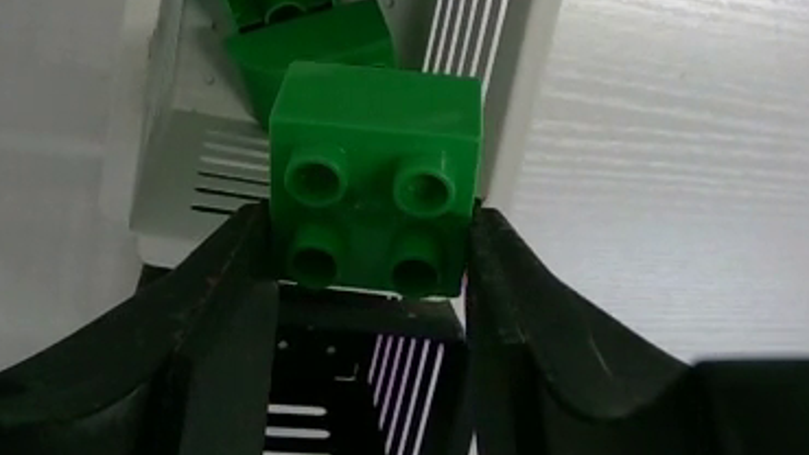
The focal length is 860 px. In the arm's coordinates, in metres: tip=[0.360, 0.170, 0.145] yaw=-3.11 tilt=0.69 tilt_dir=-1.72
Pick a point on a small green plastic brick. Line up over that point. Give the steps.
Small green plastic brick: pixel (374, 147)
Going straight down, the gripper lands at: (371, 223)
Offset right in the picture ≈ -0.001 m
Offset up in the picture ≈ 0.017 m
Picture right, in the arm's axes = (cos(yaw), sin(yaw)) = (cos(-3.11), sin(-3.11)) = (-1.000, -0.032)
Picture up, in the arm's axes = (-sin(yaw), cos(yaw)) = (0.032, -1.000)
Move = offset right · picture right + offset up · picture up = -0.001 · (-1.000, -0.032) + 0.017 · (0.032, -1.000) = (0.002, -0.017) m
Target = tip + move = (0.360, 0.170) + (0.002, -0.017) = (0.362, 0.153) m
Length of the move = √(0.002² + (-0.017)²) = 0.017 m
Lined up before the move (within 0.02 m)? 0.017 < 0.02, so yes
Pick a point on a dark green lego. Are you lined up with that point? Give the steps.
Dark green lego: pixel (346, 33)
Going straight down, the gripper lands at: (371, 223)
Offset right in the picture ≈ 0.004 m
Offset up in the picture ≈ 0.022 m
Picture right, in the arm's axes = (cos(yaw), sin(yaw)) = (cos(-3.11), sin(-3.11)) = (-1.000, -0.032)
Picture up, in the arm's axes = (-sin(yaw), cos(yaw)) = (0.032, -1.000)
Move = offset right · picture right + offset up · picture up = 0.004 · (-1.000, -0.032) + 0.022 · (0.032, -1.000) = (-0.003, -0.022) m
Target = tip + move = (0.360, 0.170) + (-0.003, -0.022) = (0.357, 0.148) m
Length of the move = √((-0.003)² + (-0.022)²) = 0.022 m
Lined up (within 0.02 m)? 0.022 ≥ 0.02, so no
